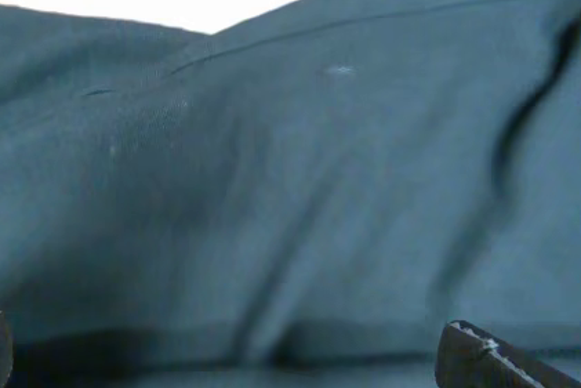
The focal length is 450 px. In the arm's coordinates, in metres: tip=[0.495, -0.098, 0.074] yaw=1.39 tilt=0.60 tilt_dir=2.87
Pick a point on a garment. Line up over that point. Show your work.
Garment: pixel (231, 203)
Going straight down, the gripper lands at: (211, 294)
Gap right in the image ~ 0.007 m
Gap up in the image ~ 0.035 m
Image right, in the arm's axes = (cos(yaw), sin(yaw)) = (cos(1.39), sin(1.39)) = (0.180, 0.984)
Image up, in the arm's axes = (-sin(yaw), cos(yaw)) = (-0.984, 0.180)
Move = gap right * image right + gap up * image up = 0.007 * (0.180, 0.984) + 0.035 * (-0.984, 0.180) = (-0.033, 0.013) m
Target = tip + move = (0.495, -0.098) + (-0.033, 0.013) = (0.462, -0.085) m
Distance to move = sqrt((-0.033)**2 + 0.013**2) = 0.035 m
Already lined up (within 0.02 m)? 0.035 >= 0.02, so no
